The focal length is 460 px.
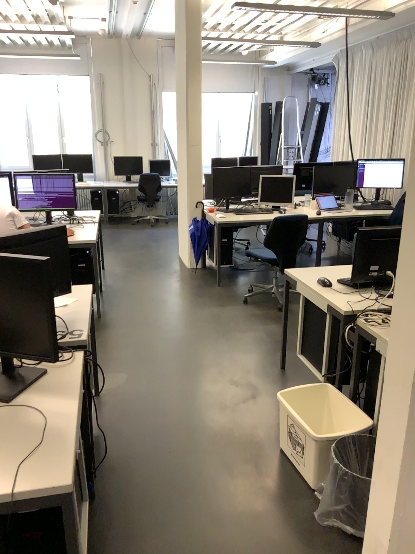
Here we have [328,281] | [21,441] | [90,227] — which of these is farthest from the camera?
[90,227]

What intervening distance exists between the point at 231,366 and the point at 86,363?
5.48 feet

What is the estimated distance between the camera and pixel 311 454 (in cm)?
211

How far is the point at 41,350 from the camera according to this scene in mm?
1558

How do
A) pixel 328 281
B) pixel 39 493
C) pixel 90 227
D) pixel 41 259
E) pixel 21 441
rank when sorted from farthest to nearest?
pixel 90 227, pixel 328 281, pixel 41 259, pixel 21 441, pixel 39 493

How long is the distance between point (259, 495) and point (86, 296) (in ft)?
4.28

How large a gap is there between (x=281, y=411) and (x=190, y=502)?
0.64m

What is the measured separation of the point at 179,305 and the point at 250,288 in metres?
0.76

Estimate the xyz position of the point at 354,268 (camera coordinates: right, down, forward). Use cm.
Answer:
(86, -1, 268)

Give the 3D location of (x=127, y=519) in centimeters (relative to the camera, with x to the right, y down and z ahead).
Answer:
(-34, 106, 197)

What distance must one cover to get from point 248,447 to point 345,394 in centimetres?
62

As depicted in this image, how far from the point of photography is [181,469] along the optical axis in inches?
88.7

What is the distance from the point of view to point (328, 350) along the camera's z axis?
2699mm

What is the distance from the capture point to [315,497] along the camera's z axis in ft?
6.82

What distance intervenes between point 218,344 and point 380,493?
2175mm

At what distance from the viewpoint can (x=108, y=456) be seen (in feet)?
7.66

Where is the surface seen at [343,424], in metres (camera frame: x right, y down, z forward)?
(0.66, 0.74, 2.22)

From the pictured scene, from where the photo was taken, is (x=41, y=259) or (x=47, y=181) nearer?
(x=41, y=259)

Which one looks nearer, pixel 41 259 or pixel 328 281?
pixel 41 259

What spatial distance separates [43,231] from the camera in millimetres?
2232

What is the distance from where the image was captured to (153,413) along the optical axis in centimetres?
270

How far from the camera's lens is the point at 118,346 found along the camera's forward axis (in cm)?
357

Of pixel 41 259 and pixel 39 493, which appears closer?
pixel 39 493
